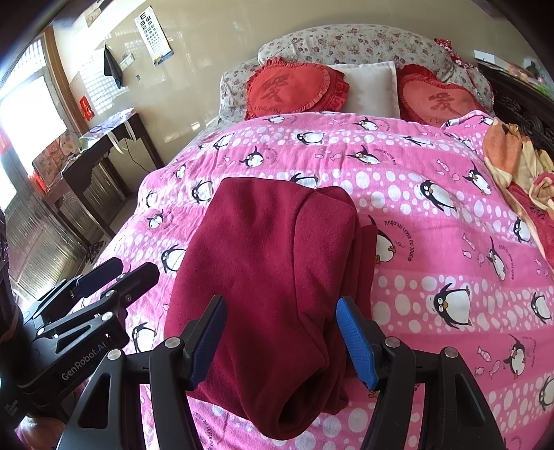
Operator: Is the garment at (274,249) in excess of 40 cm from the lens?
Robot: no
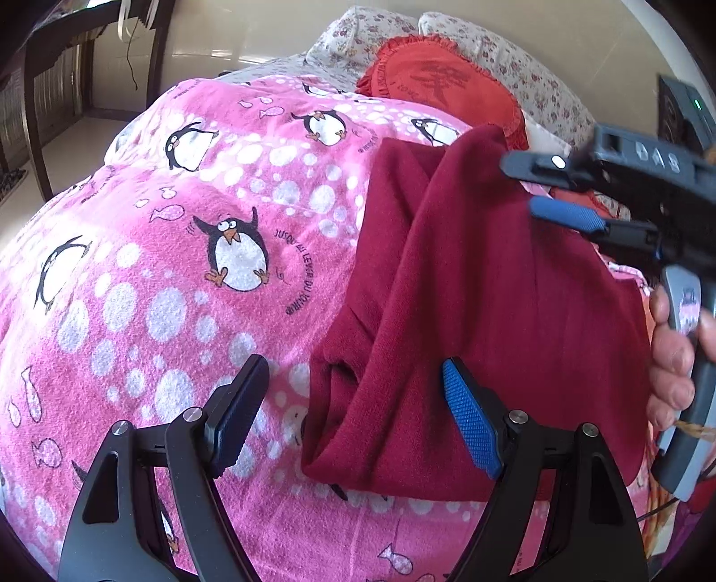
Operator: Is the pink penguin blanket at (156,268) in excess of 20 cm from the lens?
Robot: no
